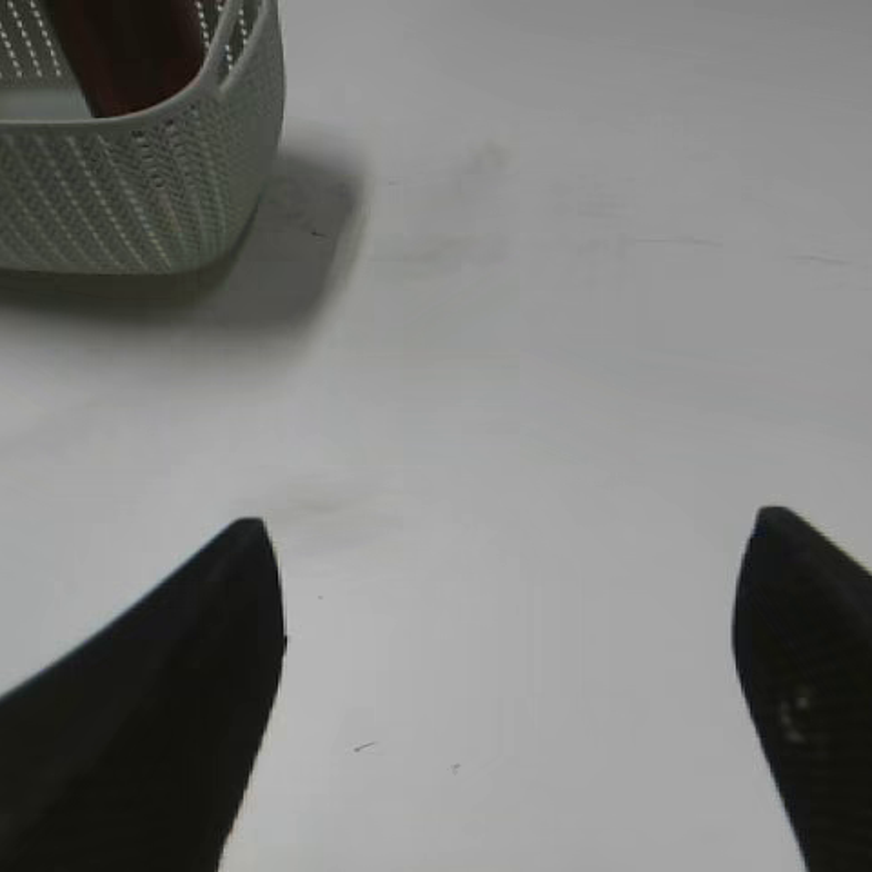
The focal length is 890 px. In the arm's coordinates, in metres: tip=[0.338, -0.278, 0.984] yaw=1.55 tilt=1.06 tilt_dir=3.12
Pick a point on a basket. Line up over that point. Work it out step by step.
Basket: pixel (120, 173)
Spot straight below the gripper: (510, 864)
Gap right in the image ≈ -0.137 m
Gap up in the image ≈ 0.209 m
Image right, in the arm's axes = (cos(yaw), sin(yaw)) = (cos(1.55), sin(1.55)) = (0.021, 1.000)
Image up, in the arm's axes = (-sin(yaw), cos(yaw)) = (-1.000, 0.021)
Move = gap right × image right + gap up × image up = -0.137 × (0.021, 1.000) + 0.209 × (-1.000, 0.021) = (-0.212, -0.133) m
Goal = tip + move = (0.338, -0.278) + (-0.212, -0.133) = (0.126, -0.411) m
Length of the move = √((-0.212)² + (-0.133)²) = 0.250 m
Lined up already (within 0.02 m)? 0.250 ≥ 0.02, so no
